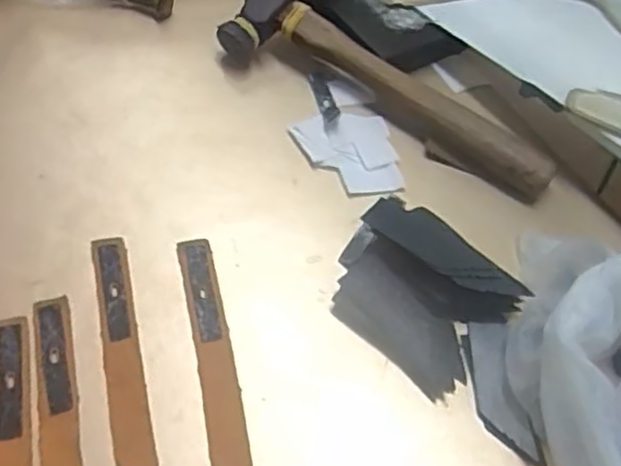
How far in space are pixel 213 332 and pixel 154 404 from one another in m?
0.043

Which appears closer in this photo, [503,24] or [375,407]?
[375,407]

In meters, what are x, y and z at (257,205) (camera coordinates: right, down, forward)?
(-0.029, -0.015, 0.368)

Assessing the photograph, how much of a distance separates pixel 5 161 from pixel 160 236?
10.3 centimetres

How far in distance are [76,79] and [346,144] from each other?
0.173m

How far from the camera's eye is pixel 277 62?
1.422ft

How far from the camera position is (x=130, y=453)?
28.6cm

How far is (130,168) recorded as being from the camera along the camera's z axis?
374 mm

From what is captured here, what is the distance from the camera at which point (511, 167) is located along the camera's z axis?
0.380 m

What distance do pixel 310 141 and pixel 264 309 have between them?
11.4cm

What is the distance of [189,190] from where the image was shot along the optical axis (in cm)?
37.1

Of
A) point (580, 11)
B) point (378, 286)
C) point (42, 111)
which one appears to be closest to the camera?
point (378, 286)

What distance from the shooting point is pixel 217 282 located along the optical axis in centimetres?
33.9

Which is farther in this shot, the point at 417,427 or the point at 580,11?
the point at 580,11

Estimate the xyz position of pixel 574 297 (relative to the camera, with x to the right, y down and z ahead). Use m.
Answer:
(0.112, 0.027, 0.289)

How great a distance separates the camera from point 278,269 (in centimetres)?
34.6

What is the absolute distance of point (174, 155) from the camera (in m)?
0.384

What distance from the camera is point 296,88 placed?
16.59 inches

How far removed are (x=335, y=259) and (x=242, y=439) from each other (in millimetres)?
102

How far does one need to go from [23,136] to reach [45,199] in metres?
0.048

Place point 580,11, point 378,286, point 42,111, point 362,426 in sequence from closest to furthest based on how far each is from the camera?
point 362,426 → point 378,286 → point 42,111 → point 580,11

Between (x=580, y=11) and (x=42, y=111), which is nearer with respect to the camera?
(x=42, y=111)

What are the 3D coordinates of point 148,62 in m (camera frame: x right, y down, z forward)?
(-0.103, -0.109, 0.426)
